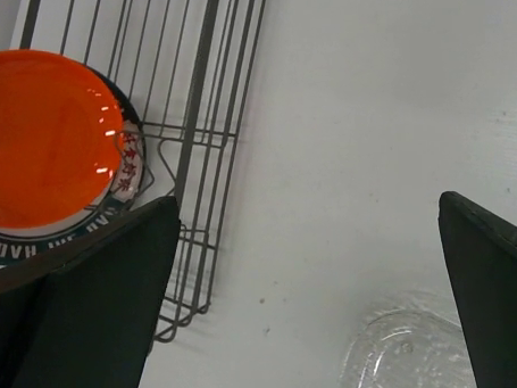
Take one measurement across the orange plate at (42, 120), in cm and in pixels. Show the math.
Real size ≈ 15.4 cm
Edges: (40, 51), (40, 224)
Size in pixels = 224 - 51 = 173 px
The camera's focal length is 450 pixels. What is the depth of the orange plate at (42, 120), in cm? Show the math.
Distance from the camera = focal length × real size / size in pixels = 450 × 15.4 / 173 = 40.1 cm
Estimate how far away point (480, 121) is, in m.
0.355
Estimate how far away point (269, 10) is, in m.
0.462
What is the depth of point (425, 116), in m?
0.375
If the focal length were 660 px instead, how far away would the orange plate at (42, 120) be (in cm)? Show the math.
Distance from the camera = focal length × real size / size in pixels = 660 × 15.4 / 173 = 58.8 cm
